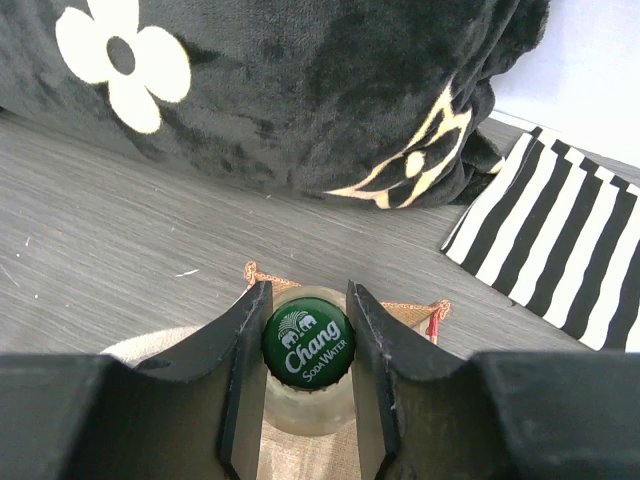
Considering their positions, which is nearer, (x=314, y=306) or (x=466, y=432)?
(x=466, y=432)

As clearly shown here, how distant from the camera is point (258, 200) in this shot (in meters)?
0.445

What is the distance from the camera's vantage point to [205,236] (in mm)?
431

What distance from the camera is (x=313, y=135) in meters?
0.294

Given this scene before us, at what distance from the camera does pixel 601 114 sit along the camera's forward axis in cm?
45.2

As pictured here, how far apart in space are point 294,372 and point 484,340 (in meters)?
0.336

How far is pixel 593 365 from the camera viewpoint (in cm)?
3.3

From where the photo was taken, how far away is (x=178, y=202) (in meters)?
0.445

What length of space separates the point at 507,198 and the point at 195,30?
13.71 inches

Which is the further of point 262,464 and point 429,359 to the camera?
point 262,464

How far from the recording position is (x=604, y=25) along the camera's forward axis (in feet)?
1.225

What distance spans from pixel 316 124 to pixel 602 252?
343mm

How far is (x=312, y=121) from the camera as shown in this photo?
0.932ft

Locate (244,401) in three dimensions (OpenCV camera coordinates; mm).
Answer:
(-17, 38, 94)

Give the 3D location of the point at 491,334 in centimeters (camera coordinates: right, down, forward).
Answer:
(17.7, 9.0, 39.1)

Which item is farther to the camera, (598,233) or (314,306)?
(598,233)

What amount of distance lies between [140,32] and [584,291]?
456 mm

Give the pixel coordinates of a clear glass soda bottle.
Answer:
[308,352]
